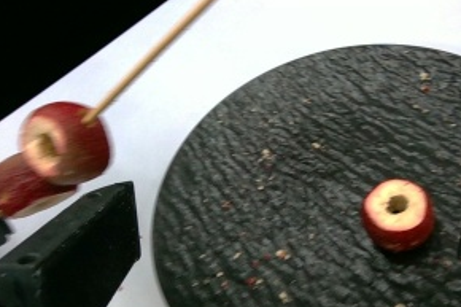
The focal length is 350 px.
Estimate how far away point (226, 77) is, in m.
0.313
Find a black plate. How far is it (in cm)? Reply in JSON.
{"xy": [364, 115], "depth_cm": 21.1}
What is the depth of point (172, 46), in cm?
38.8
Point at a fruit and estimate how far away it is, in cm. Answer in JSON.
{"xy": [396, 210], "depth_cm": 15.3}
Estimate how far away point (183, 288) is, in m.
0.170
